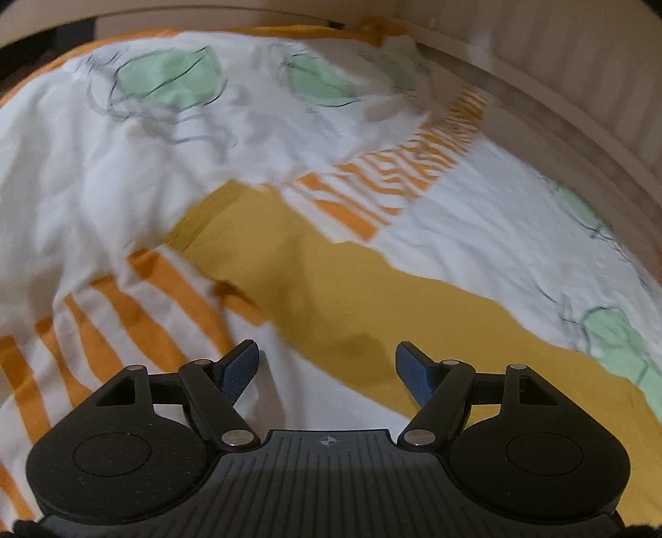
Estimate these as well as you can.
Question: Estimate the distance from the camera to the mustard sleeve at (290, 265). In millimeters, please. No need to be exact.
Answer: 198

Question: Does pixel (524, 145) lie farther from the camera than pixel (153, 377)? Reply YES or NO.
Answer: YES

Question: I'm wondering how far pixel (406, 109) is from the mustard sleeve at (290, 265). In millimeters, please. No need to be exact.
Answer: 466

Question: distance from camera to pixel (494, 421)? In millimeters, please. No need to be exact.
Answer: 63

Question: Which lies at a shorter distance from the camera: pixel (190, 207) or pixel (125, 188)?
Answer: pixel (125, 188)

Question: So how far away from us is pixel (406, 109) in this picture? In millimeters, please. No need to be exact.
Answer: 504

